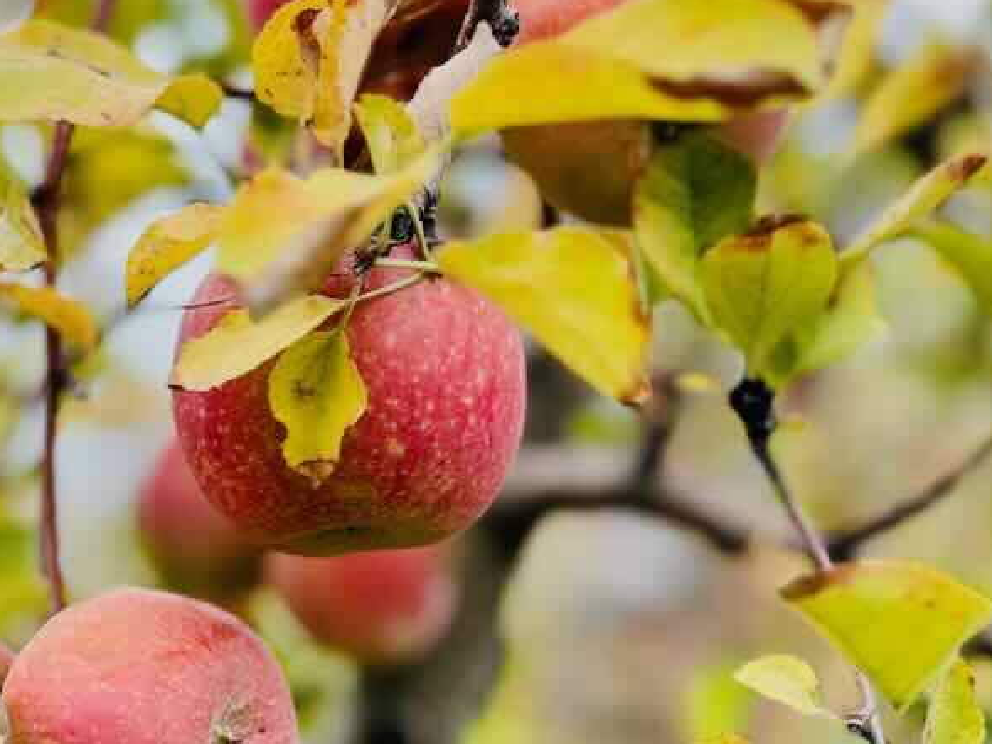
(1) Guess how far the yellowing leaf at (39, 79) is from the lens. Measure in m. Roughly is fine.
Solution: Approximately 0.56 meters.
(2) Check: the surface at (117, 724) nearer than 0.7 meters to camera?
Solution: Yes.
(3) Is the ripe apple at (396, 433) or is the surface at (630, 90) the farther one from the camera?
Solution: The ripe apple at (396, 433), by depth.
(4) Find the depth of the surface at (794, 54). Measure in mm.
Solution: It's 458 millimeters away.
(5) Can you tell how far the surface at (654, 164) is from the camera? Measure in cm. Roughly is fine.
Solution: 61 centimeters, roughly.
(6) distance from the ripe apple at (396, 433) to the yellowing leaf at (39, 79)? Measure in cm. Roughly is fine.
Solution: Somewhere around 11 centimeters.
